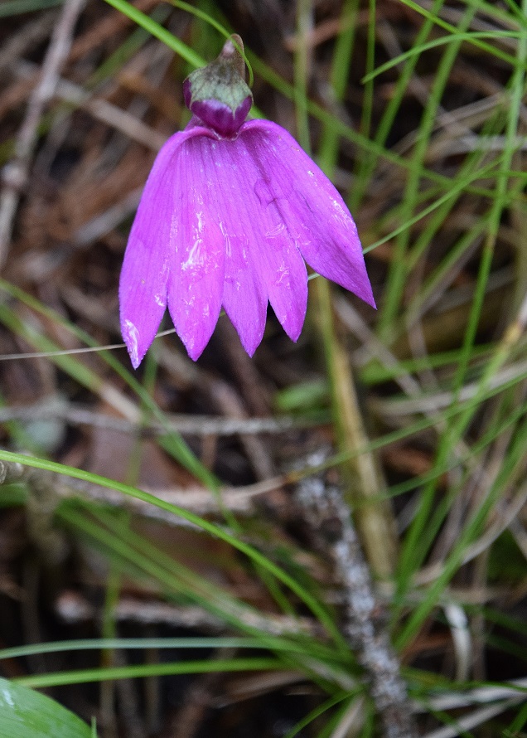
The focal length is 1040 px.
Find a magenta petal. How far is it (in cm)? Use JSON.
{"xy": [149, 256], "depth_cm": 13.2}
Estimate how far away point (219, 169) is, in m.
0.139
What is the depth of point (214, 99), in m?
0.135
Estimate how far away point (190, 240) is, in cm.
13.5
